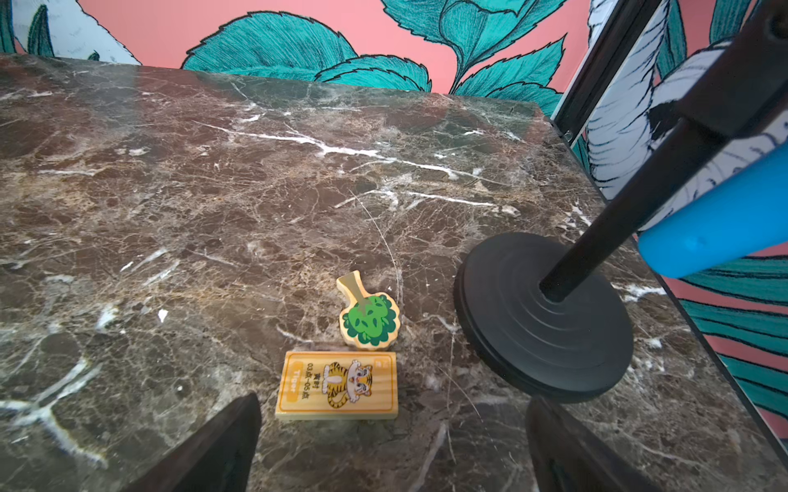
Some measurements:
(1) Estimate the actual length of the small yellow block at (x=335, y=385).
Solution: 6.0 cm
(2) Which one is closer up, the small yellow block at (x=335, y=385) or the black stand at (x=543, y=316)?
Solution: the small yellow block
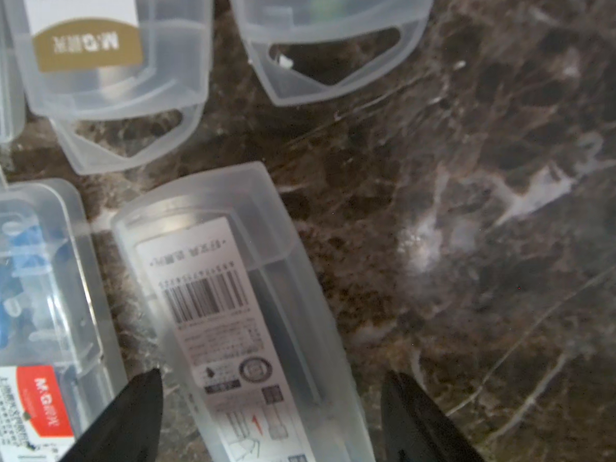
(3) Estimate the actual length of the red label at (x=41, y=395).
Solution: 2.3 cm
